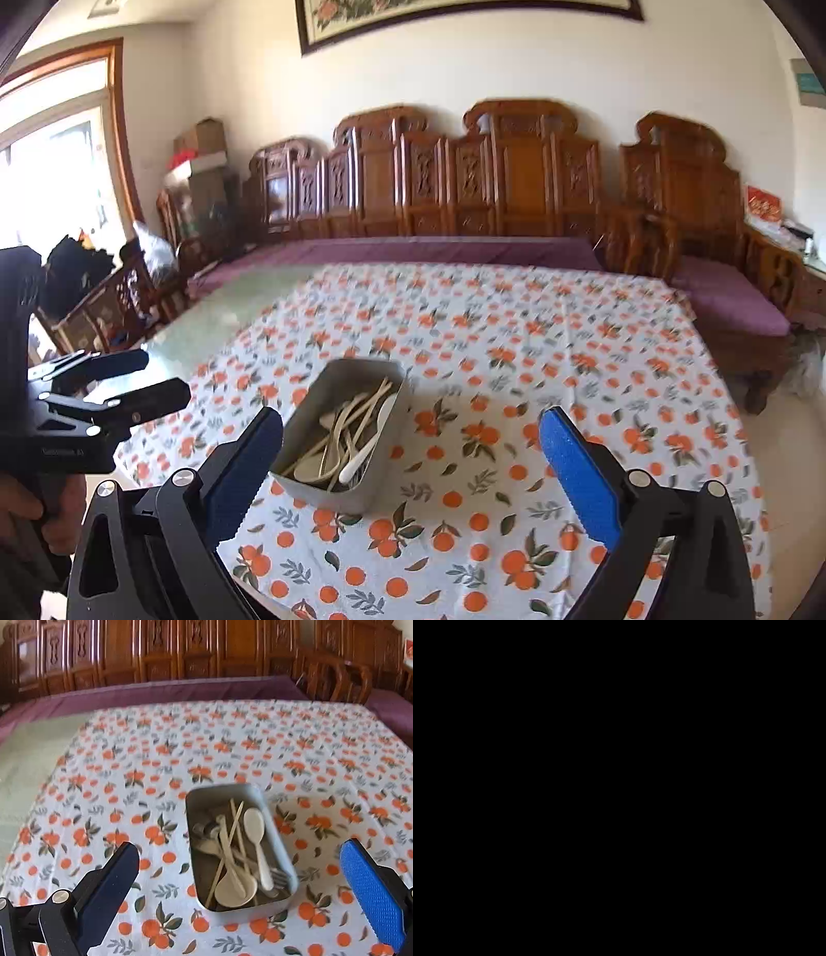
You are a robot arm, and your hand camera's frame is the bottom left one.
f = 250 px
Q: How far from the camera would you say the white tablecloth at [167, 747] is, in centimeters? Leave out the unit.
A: 59.5
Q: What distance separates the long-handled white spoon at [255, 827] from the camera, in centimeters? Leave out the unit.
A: 38.9
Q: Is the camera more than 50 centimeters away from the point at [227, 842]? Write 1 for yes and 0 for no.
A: 0
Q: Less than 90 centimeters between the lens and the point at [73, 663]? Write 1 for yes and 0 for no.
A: 0
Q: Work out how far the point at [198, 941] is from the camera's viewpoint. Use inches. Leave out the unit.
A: 10.8
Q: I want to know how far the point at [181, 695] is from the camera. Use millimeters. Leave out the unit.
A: 1124
